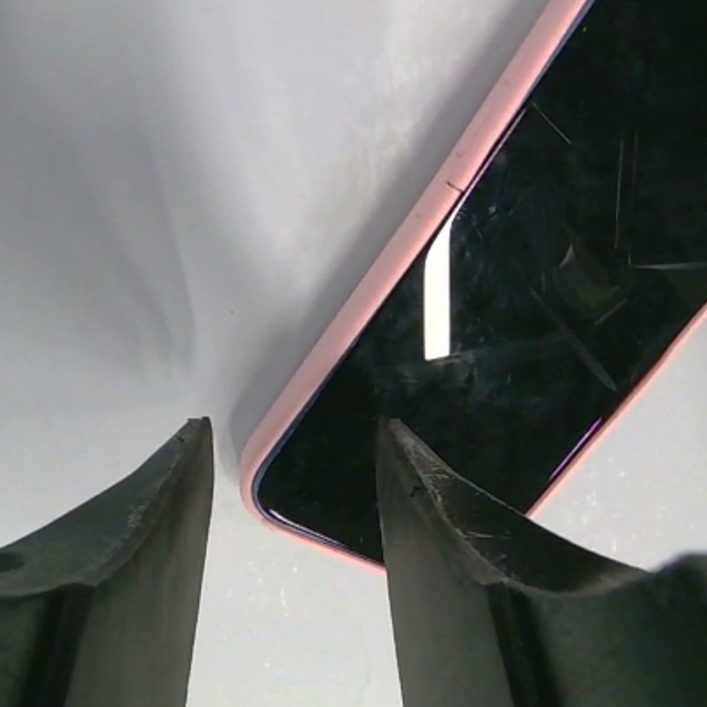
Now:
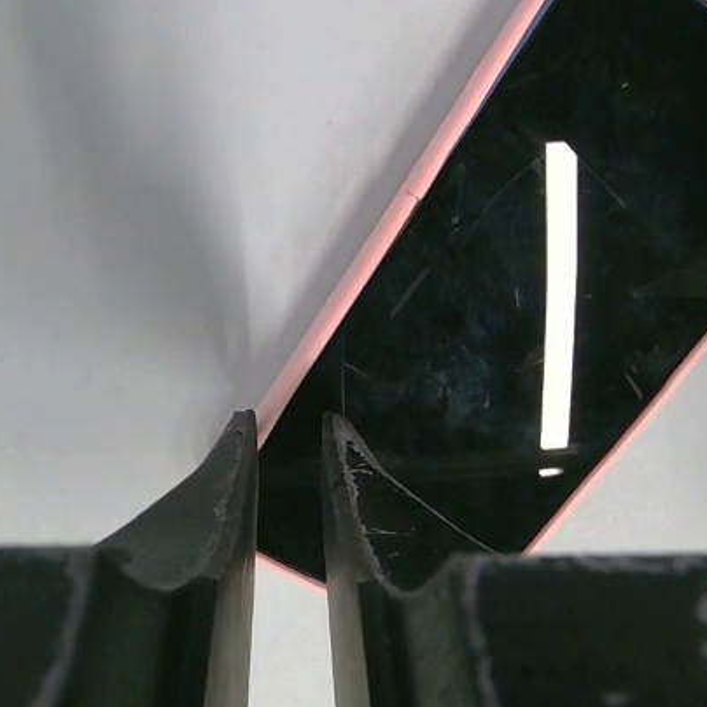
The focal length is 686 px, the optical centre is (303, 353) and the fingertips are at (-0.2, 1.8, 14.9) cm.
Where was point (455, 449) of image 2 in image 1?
[477, 421]
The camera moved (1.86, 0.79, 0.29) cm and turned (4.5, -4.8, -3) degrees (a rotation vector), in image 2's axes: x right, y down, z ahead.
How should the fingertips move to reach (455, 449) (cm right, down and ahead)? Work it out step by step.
Same point in image 1: (477, 421)
Lens distortion: small
Without the rotation = (477, 421) rotated by (-4.5, 4.8, 3) degrees = (537, 489)
Shift in x = 537 − 455 = 82 px
Pixels from centre = 537 − 303 = 234 px
Depth = (focal length × move right − pixels from centre × move ahead) / shift = (686 × 1.86 − 234 × 0.29) / 82 = (1275.96 − 67.86) / 82 = 1208.1 / 82 = 14.7 cm
Right of the camera = (x − centre x) × depth / focal length = (455 − 303) × 14.7 / 686 = 3.3 cm
Down from the camera = (y − centre y) × depth / focal length = (449 − 353) × 14.7 / 686 = 2.1 cm
Offset = (right, down, depth) − fingertips = (3.3, 2.1, 14.7) − (-0.2, 1.8, 14.9) = (3.5, 0.3, -0.2) cm
Between the fingers? maybe
